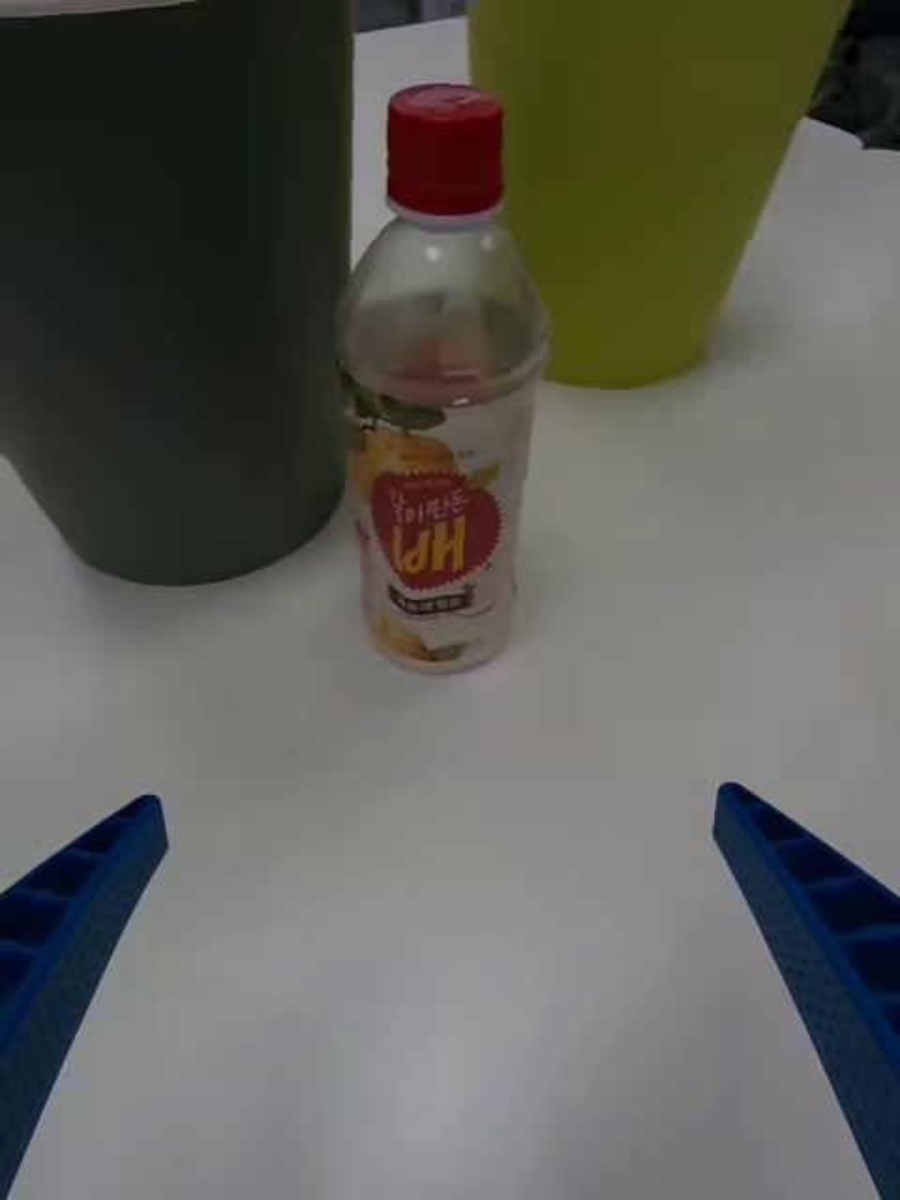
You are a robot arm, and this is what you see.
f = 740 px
Would a 2 inches slot accommodate the red cap widthwise?

Yep.

How much distance separates the camera from the red cap?

Roughly 7.2 inches.

